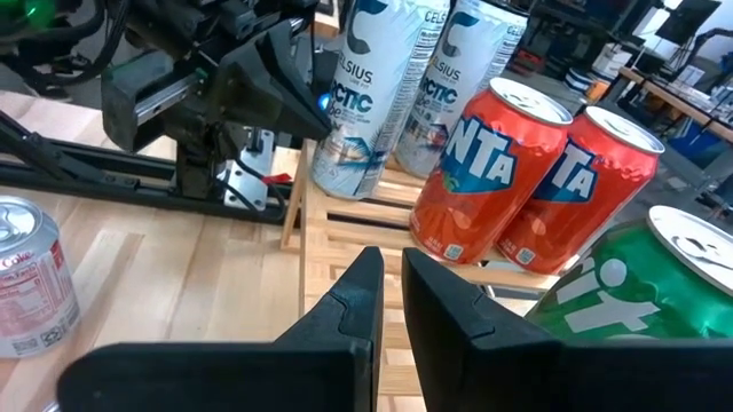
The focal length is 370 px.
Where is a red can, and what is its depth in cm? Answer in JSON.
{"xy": [507, 141], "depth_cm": 20.8}
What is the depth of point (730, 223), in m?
2.726
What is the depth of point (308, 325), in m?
0.063
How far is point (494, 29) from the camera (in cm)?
26.8
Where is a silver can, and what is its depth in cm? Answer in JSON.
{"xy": [39, 307], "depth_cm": 26.4}
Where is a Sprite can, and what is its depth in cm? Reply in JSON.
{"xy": [647, 290], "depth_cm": 13.1}
